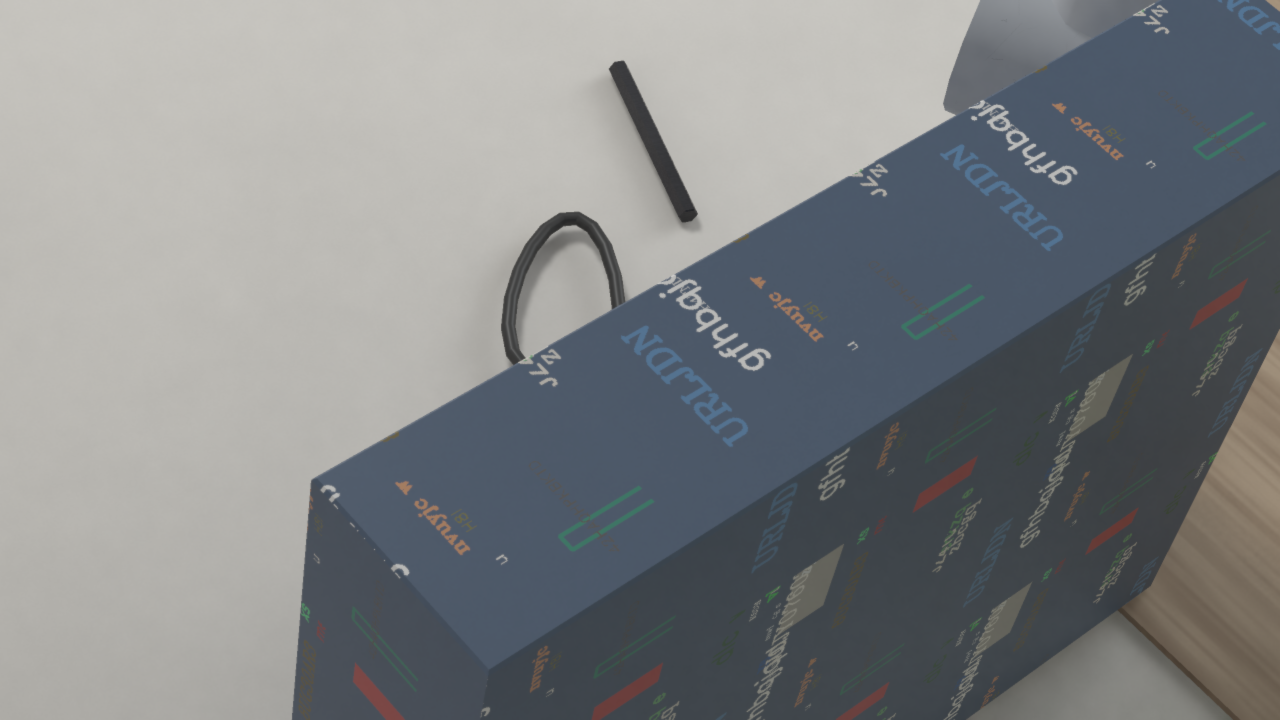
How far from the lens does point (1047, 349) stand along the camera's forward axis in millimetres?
620

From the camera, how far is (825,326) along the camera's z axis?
596 millimetres

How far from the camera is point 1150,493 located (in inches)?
29.90

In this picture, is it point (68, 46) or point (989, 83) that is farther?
point (68, 46)

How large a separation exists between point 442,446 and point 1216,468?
37.6 centimetres

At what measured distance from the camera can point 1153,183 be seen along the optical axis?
638 mm

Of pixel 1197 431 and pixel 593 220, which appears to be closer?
pixel 1197 431

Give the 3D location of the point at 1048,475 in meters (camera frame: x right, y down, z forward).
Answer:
(0.102, 0.029, 0.684)

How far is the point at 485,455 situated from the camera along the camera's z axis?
0.56 metres

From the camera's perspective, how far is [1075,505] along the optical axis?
28.27 inches

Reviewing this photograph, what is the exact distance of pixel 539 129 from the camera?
919 millimetres

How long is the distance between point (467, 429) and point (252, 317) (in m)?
0.30

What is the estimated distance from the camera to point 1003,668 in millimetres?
779

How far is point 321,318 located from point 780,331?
0.956 ft

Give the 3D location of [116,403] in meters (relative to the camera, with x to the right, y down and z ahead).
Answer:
(-0.157, 0.013, 0.822)

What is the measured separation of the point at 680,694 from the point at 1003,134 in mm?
152

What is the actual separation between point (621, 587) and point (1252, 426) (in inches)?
15.26

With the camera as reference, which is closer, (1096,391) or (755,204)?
(1096,391)

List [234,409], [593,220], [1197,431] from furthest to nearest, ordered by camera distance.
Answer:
[593,220] → [234,409] → [1197,431]

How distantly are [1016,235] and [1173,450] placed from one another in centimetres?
14.8

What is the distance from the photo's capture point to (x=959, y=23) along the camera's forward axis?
98.1cm

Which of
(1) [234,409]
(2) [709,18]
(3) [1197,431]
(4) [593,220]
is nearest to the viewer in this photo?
(3) [1197,431]

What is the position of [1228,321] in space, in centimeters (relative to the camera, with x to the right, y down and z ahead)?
(15.0, -1.0, 69.9)
